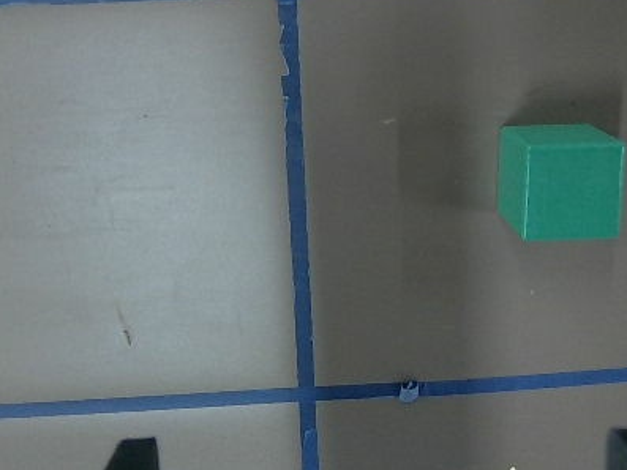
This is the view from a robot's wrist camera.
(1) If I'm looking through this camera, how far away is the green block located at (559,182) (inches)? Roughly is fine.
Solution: 14 in
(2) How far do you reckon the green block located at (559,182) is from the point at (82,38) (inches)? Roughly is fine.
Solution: 10 in
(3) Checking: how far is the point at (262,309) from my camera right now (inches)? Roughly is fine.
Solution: 17 in
